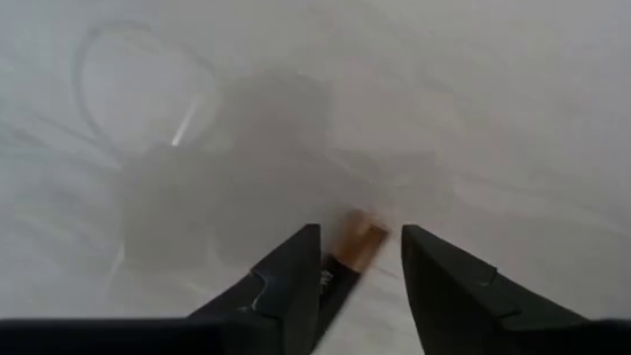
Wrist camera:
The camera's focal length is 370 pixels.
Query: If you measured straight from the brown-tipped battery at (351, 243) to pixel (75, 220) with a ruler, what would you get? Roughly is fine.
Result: About 3 inches
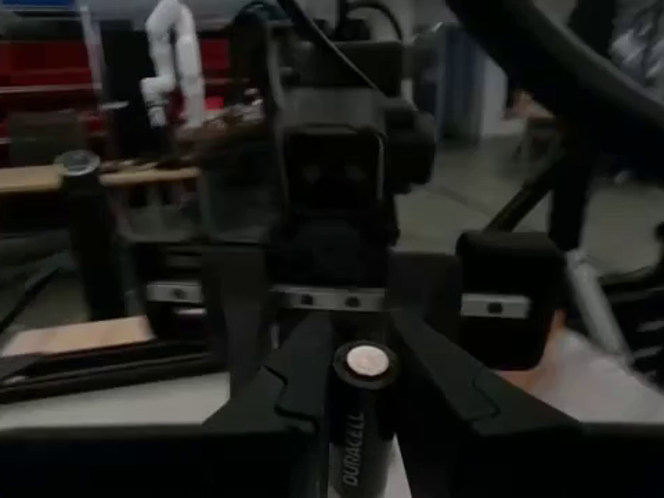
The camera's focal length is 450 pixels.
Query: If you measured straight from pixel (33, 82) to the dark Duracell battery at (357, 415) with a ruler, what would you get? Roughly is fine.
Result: About 152 inches
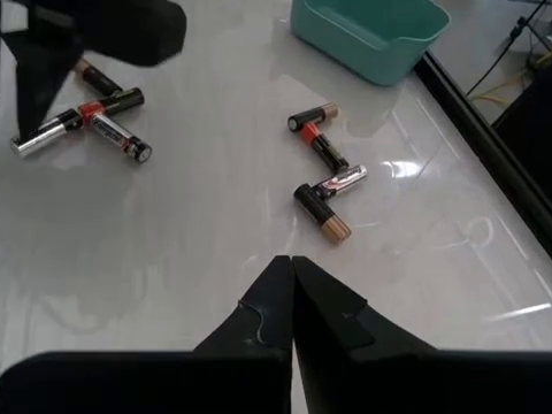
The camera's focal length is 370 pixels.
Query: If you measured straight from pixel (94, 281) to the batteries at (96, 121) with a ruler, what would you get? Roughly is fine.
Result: About 5 inches
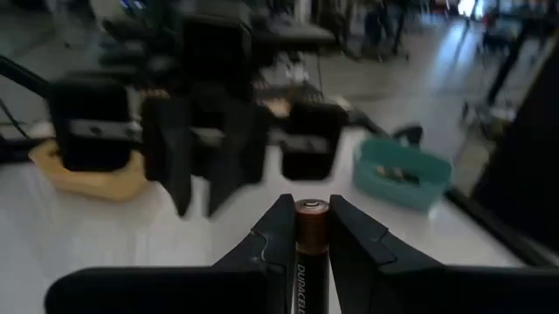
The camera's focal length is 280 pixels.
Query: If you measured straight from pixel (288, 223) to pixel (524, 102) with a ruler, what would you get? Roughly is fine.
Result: About 65 inches
